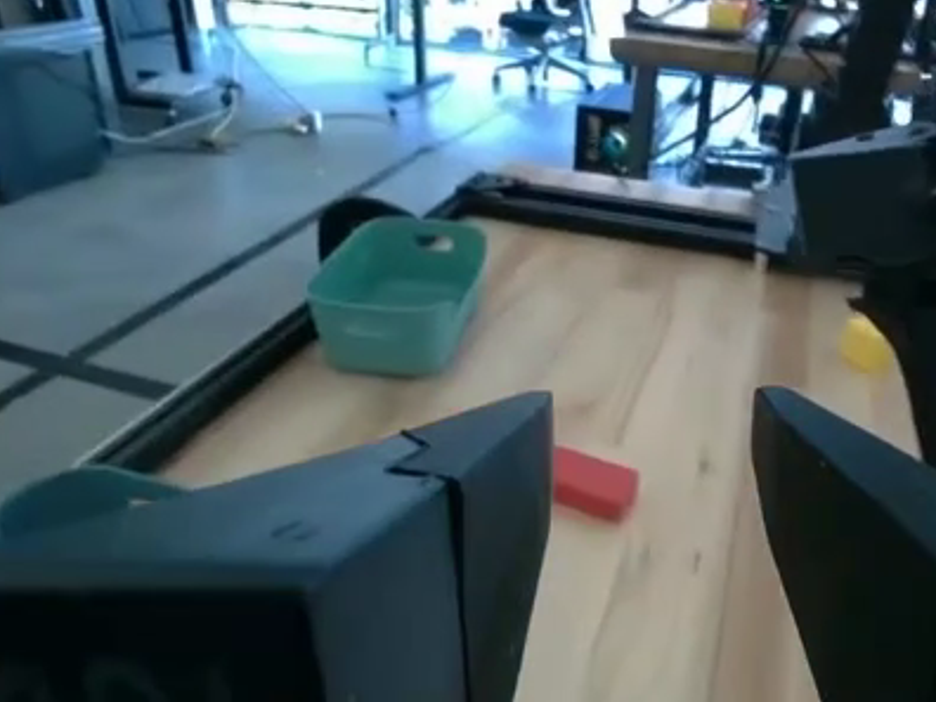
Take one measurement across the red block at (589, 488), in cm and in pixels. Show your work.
True size ~ 3.2 cm
Edge pixels: (582, 512), (600, 458)
Size in pixels = sqrt((600 - 582)**2 + (512 - 458)**2) = 57 px
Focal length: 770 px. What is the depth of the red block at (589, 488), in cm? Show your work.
Distance = focal length * true size / size in pixels = 770 * 3.2 / 57 = 43.2 cm
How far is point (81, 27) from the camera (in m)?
3.22
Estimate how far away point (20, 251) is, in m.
2.57
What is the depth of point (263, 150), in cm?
364.4
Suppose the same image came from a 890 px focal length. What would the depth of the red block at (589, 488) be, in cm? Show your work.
Distance = focal length * true size / size in pixels = 890 * 3.2 / 57 = 50.0 cm
